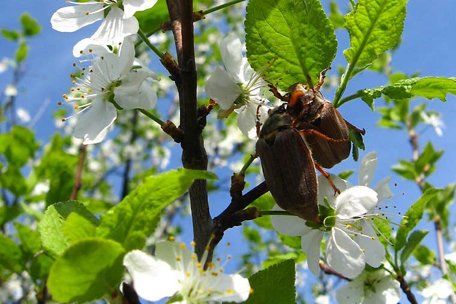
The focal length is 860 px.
How far does the flower petal at pixel (108, 32) extend at its longest? No need to be exact.

19 millimetres

Check which of the white blossom at pixel (187, 291) and the tree blossom cluster at pixel (109, 39) is farther from the camera.

the tree blossom cluster

